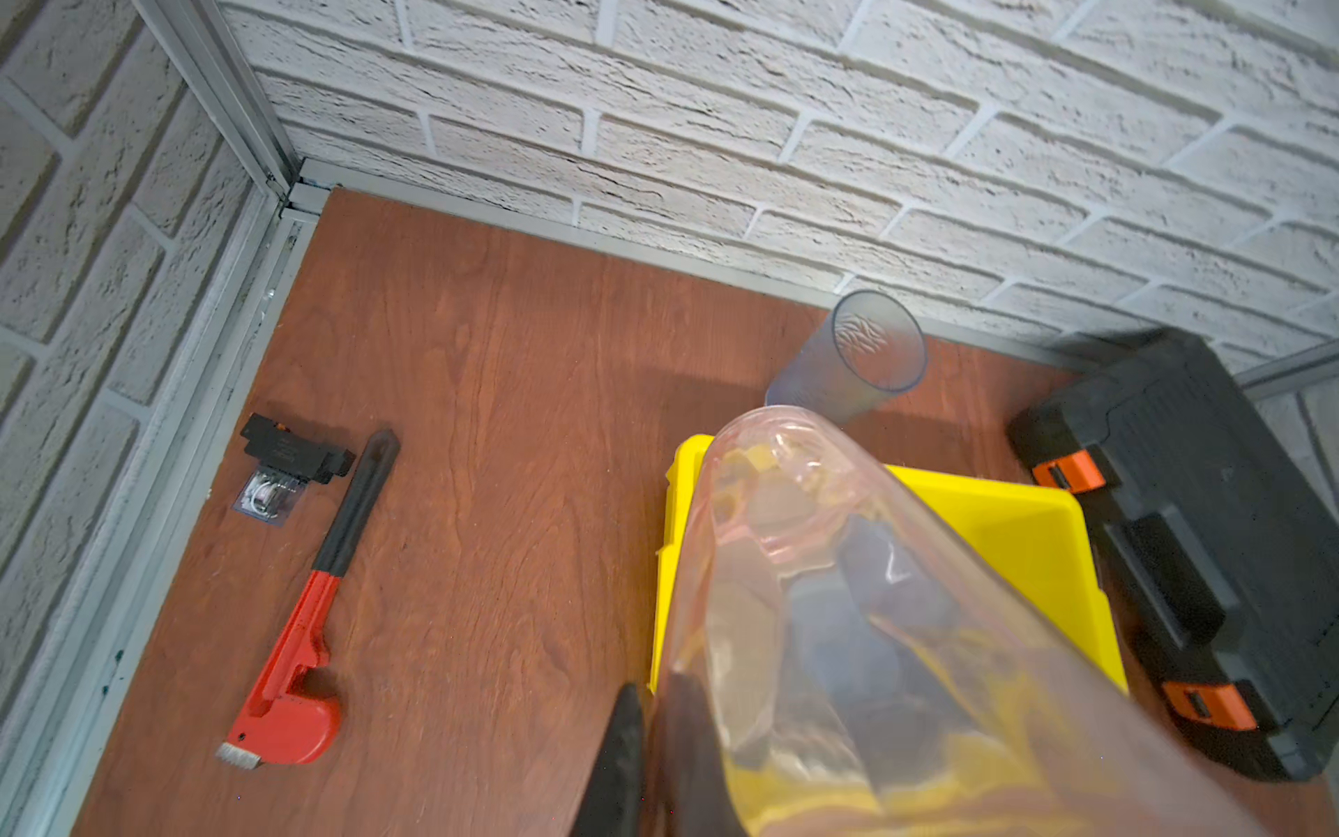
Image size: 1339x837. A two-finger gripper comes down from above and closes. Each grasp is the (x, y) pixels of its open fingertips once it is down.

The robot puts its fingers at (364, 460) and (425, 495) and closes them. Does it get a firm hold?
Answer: No

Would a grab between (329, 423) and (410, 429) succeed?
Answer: No

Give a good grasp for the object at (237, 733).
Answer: [[300, 571], [357, 587]]

